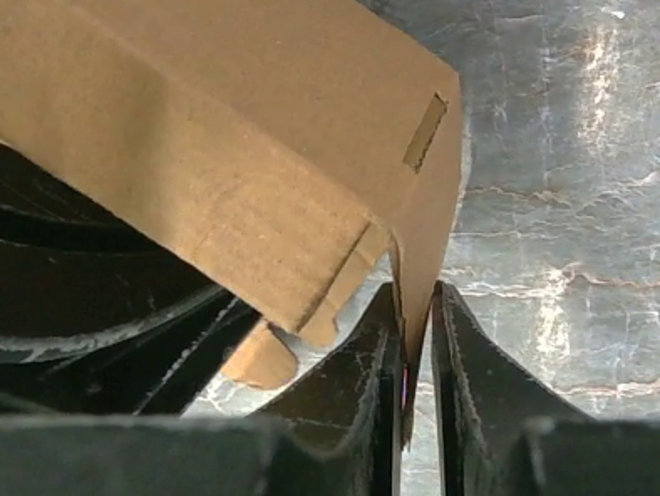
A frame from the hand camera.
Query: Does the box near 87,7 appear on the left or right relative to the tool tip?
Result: I'm going with left.
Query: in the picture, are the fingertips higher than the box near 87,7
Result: No.
